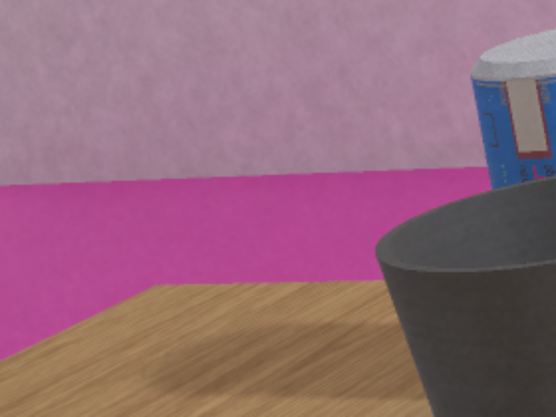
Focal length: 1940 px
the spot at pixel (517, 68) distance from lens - 59.5 cm
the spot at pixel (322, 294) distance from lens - 81.8 cm
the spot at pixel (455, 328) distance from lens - 43.4 cm
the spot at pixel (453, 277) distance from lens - 42.8 cm
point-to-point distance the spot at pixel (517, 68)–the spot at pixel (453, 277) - 18.0 cm
